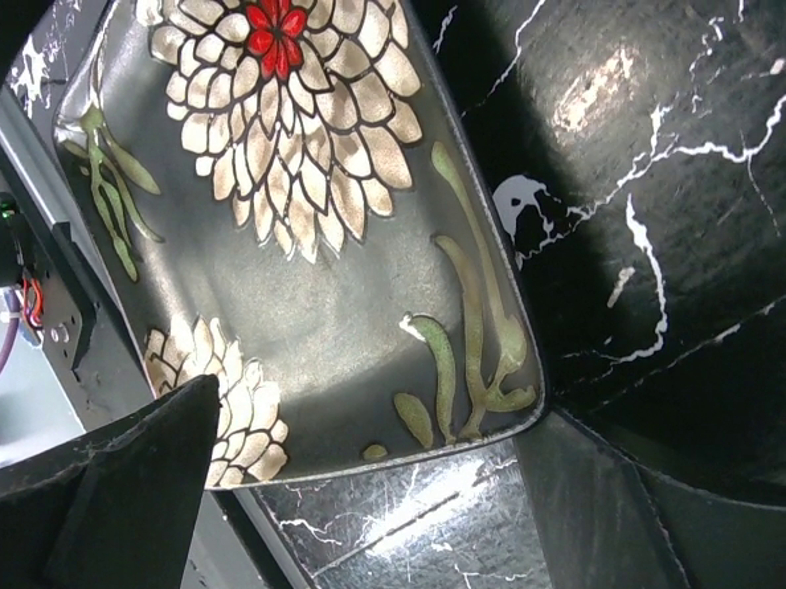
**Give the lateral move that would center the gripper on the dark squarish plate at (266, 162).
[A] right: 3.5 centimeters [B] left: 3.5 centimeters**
[B] left: 3.5 centimeters

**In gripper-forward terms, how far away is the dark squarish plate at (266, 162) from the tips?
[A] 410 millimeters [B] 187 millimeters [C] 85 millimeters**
[C] 85 millimeters

